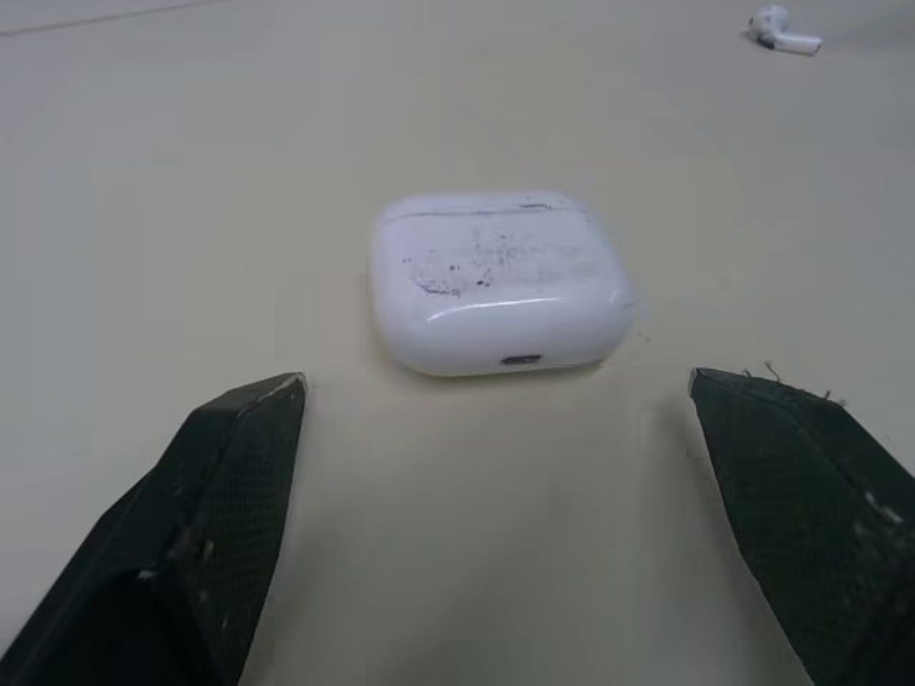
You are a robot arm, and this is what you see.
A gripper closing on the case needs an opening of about 5 cm.
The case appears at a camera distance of 10 cm.
